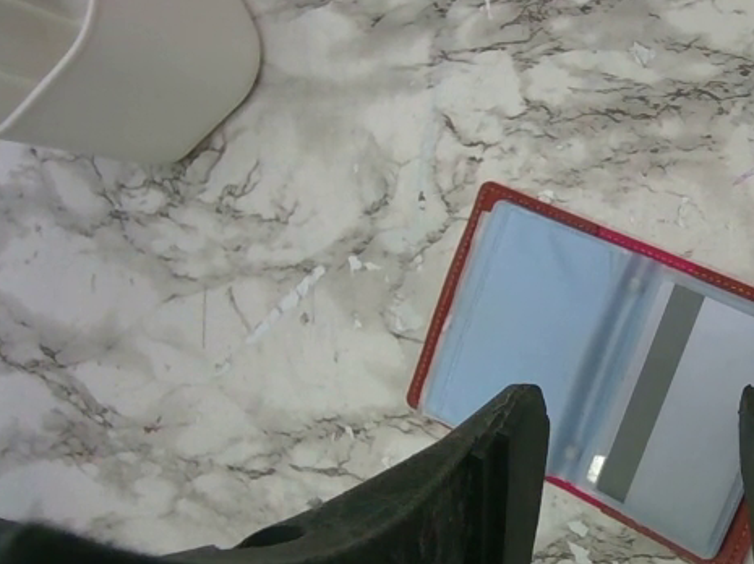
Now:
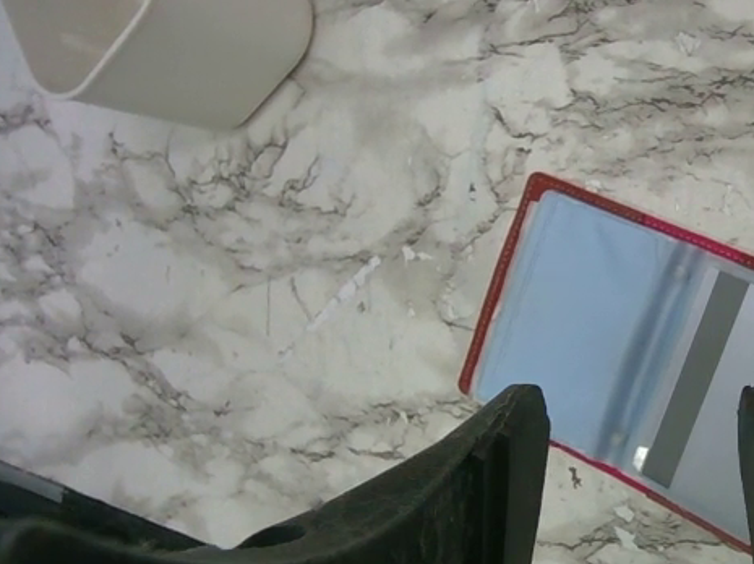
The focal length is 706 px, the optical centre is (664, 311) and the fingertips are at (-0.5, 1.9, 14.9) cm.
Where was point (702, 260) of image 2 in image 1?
[657, 272]
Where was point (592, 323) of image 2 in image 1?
[546, 335]
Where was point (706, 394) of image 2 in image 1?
[661, 407]
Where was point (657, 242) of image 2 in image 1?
[612, 254]
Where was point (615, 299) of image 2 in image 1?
[568, 311]
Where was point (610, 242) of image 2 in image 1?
[563, 253]
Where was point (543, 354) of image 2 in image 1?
[495, 367]
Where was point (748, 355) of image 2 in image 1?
[703, 367]
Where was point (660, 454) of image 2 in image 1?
[615, 468]
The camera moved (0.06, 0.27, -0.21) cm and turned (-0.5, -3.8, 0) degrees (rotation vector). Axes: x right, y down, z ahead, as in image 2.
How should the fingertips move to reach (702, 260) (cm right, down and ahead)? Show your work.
Same point in image 1: (657, 272)
Lens distortion: small
With the camera's turn undone = (657, 272) rotated by (0.5, 3.8, 0) degrees = (704, 266)
Disparity in y = 266 - 260 = 6 px, too small to triangulate
Depth by eye ≈ 26.8 cm
Right of the camera = (x - centre x) * depth / focal length = (702 - 664) * 26.8 / 706 = 1.4 cm
Down from the camera = (y - centre y) * depth / focal length = (260 - 311) * 26.8 / 706 = -1.9 cm
From the fingertips = (right, down, depth) - fingertips = (1.4, -1.9, 26.8) - (-0.5, 1.9, 14.9) = (1.9, -3.8, 11.9) cm
Would the fingertips close on that exact spot? no
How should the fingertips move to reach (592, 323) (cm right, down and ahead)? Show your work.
Same point in image 1: (546, 335)
Lens distortion: small
With the camera's turn undone = (546, 335) rotated by (0.5, 3.8, 0) degrees = (594, 329)
Disparity in y = 329 - 323 = 6 px, too small to triangulate
Depth by eye ≈ 28.0 cm
Right of the camera = (x - centre x) * depth / focal length = (592 - 664) * 28.0 / 706 = -2.9 cm
Down from the camera = (y - centre y) * depth / focal length = (323 - 311) * 28.0 / 706 = 0.5 cm
From the fingertips = (right, down, depth) - fingertips = (-2.9, 0.5, 28.0) - (-0.5, 1.9, 14.9) = (-2.4, -1.4, 13.1) cm
Would the fingertips close on that exact spot? no
